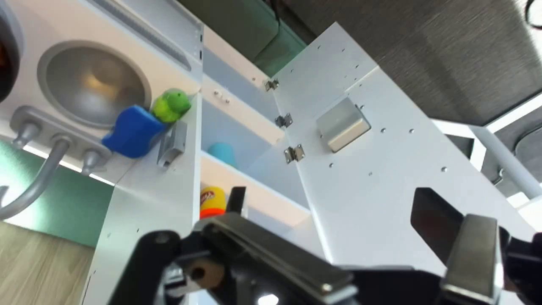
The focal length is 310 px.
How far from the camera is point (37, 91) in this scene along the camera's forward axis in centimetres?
49.8

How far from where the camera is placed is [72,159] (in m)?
0.560

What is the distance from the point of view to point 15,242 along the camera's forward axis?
2.649 feet

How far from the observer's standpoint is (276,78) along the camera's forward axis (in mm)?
959

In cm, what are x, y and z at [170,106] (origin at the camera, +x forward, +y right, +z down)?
(51.0, -16.8, -7.7)

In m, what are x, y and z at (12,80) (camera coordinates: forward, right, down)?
(0.411, -0.344, -0.097)

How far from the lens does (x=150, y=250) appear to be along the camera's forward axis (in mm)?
94

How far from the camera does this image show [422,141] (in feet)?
1.651

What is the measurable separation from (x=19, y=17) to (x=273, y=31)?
2.014 feet

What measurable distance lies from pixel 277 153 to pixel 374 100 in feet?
0.800

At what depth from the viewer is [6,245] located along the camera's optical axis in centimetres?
78.9

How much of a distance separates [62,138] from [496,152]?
6.585ft

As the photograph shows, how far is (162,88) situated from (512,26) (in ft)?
5.278

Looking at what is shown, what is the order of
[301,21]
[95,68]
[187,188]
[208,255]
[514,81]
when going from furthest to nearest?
[514,81] > [301,21] > [95,68] > [187,188] > [208,255]

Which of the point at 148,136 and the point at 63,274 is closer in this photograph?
the point at 148,136

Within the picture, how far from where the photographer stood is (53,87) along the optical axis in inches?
19.41

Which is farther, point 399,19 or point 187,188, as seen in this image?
point 399,19

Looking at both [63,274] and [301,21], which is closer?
[63,274]

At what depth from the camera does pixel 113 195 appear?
0.603 meters

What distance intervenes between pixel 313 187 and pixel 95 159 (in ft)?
1.331

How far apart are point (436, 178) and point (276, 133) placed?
364 millimetres

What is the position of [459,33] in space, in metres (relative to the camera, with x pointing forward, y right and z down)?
(1.403, 0.843, -0.545)

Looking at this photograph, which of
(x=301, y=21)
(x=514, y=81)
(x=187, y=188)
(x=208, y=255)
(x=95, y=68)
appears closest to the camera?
(x=208, y=255)
